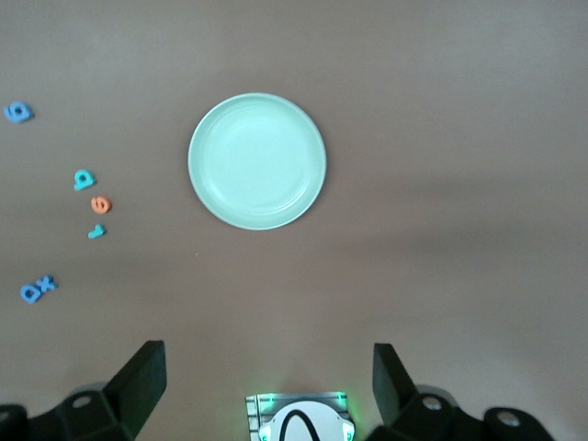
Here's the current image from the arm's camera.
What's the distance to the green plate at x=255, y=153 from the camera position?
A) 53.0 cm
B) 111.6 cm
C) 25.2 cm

A)

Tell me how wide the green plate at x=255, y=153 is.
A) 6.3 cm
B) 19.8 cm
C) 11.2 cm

B)

